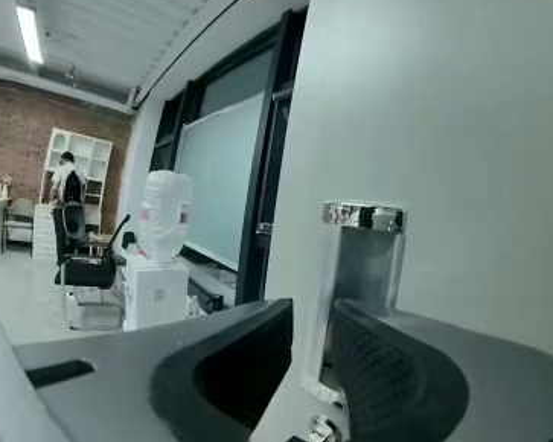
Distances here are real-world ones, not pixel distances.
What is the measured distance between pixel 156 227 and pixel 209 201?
80.3 centimetres

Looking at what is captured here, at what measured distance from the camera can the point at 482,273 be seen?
0.067 meters

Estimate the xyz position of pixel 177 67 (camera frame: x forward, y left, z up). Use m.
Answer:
(2.318, 1.247, 1.770)

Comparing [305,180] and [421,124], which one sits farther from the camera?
[305,180]

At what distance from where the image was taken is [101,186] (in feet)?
11.245

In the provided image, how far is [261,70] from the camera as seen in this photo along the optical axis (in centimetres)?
165.8

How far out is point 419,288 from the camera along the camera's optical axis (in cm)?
8.5

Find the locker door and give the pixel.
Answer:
[546,142]

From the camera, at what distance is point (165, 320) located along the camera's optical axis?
3.946 feet

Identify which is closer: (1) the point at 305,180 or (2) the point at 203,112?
(1) the point at 305,180

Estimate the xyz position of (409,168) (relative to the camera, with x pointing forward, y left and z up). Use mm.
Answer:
(90, -59, 23)

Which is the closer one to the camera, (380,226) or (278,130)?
(380,226)

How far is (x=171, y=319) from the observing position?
1226 millimetres

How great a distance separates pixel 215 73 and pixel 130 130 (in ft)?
7.627

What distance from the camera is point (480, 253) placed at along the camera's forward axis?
0.222 feet

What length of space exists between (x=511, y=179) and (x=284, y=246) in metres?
0.125

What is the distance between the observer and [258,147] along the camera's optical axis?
1.293 metres

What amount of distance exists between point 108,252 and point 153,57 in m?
2.451
